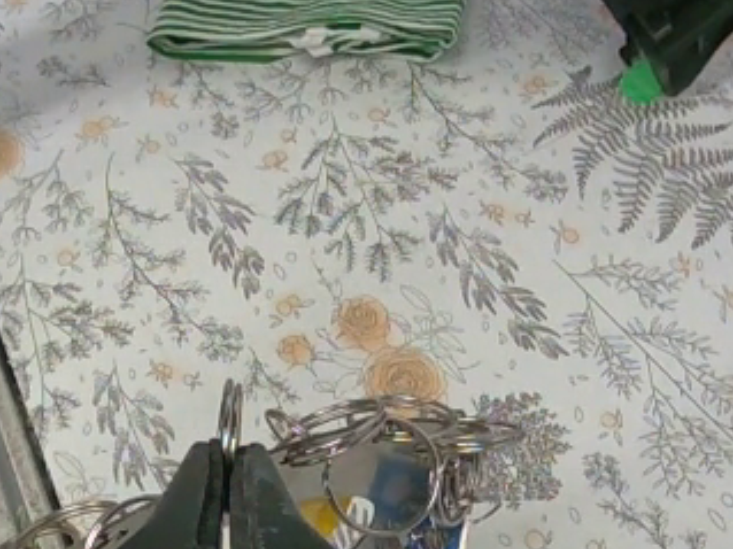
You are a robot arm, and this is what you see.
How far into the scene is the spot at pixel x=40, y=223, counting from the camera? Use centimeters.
50.7 cm
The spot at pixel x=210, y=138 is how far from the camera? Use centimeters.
54.0 cm
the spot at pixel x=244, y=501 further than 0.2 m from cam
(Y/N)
N
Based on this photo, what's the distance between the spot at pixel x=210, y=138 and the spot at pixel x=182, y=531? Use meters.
0.462 m
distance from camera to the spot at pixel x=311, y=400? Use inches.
17.8 in
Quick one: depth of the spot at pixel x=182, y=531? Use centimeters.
9.8 cm
